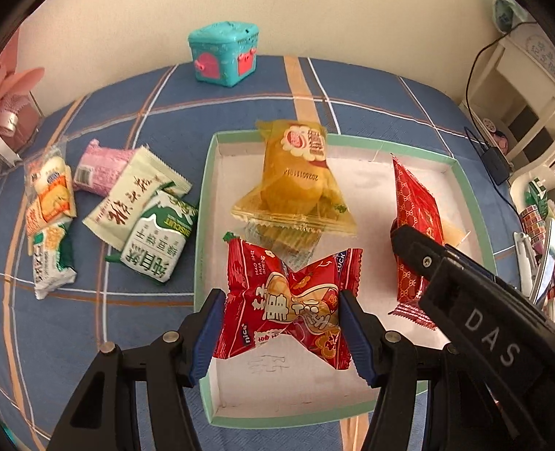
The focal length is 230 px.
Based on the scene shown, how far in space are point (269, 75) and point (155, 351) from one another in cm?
34.8

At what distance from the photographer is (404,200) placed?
0.431ft

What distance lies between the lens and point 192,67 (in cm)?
29.0

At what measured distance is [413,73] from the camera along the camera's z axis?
1.148 ft

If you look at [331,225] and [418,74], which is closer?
[331,225]

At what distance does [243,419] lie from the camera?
107 millimetres

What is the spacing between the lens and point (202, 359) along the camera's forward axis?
0.070 metres

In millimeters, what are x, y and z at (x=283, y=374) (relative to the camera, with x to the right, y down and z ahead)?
(4, 109, 139)

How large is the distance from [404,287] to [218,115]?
0.249 metres

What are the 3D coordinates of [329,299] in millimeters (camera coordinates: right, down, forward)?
(25, 36, 102)

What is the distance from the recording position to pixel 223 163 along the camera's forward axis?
20.4cm

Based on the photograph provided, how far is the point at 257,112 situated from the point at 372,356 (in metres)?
0.255

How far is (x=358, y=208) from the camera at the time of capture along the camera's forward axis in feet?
0.651

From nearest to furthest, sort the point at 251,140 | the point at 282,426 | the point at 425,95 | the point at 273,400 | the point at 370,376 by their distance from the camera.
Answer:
the point at 370,376 < the point at 282,426 < the point at 273,400 < the point at 251,140 < the point at 425,95

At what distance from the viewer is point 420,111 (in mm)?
294

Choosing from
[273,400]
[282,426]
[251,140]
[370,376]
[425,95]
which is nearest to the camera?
[370,376]

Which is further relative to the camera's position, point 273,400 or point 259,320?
point 273,400

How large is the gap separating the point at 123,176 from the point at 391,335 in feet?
0.714

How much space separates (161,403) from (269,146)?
151 mm

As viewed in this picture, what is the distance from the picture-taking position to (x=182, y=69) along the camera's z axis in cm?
28.9

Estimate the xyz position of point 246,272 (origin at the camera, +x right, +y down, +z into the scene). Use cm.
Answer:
(-1.6, 2.4, 11.4)

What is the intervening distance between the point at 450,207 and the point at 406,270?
7.23 inches

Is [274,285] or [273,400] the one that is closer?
[274,285]
